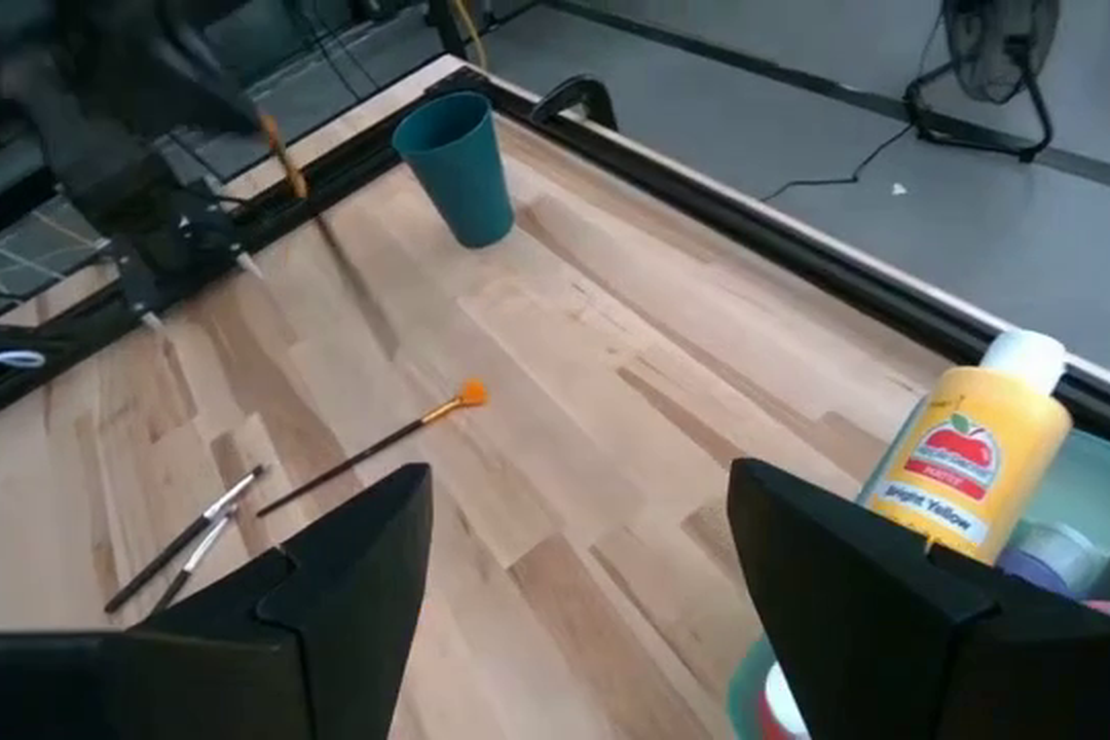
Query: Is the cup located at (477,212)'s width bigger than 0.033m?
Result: yes
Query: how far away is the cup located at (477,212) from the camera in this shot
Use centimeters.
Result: 55cm
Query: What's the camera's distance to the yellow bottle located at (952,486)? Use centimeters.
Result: 25cm
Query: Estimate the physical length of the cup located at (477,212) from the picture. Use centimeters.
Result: 12cm
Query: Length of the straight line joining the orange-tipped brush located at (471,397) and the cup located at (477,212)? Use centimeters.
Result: 17cm
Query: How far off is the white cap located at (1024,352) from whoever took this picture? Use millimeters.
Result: 271mm
